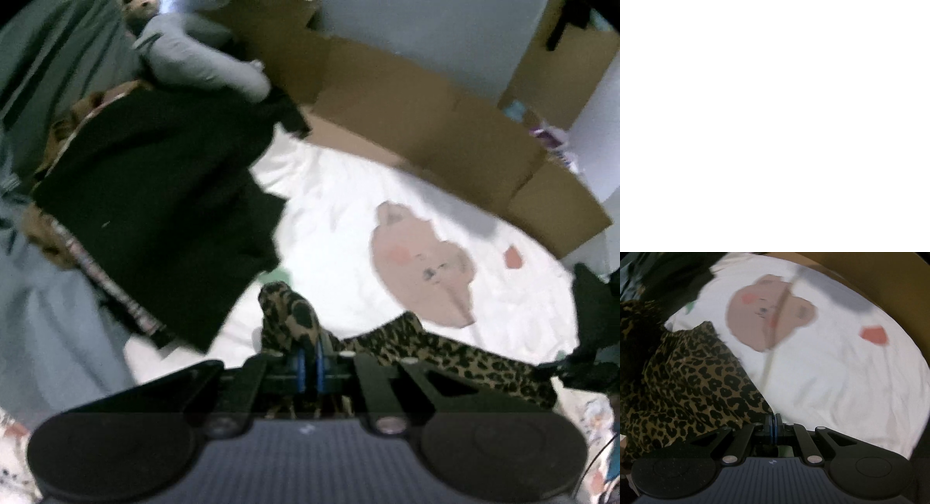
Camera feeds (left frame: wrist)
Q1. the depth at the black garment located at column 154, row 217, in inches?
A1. 10.0 in

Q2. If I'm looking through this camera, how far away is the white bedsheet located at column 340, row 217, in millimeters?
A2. 429 mm

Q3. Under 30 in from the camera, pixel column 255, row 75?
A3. Yep

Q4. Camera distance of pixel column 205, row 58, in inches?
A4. 12.8 in

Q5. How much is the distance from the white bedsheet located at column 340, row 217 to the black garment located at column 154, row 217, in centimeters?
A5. 27.1 cm

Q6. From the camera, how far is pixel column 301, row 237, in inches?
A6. 15.7 in

